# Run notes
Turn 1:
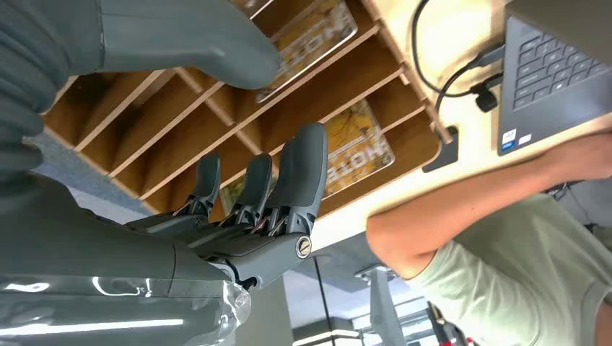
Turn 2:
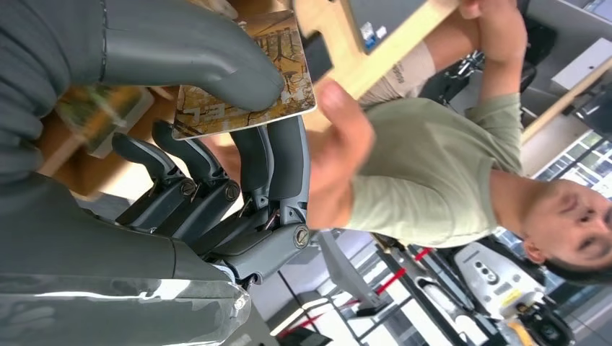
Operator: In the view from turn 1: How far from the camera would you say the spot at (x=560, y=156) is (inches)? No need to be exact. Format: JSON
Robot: {"value_in": 16}
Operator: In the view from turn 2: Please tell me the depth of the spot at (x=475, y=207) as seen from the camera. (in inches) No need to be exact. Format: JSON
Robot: {"value_in": 24}
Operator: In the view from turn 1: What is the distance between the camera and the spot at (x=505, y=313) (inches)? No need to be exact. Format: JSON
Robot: {"value_in": 18}
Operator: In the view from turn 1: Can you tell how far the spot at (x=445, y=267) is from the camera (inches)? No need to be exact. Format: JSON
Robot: {"value_in": 17}
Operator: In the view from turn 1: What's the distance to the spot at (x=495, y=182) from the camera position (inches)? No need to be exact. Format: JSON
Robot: {"value_in": 16}
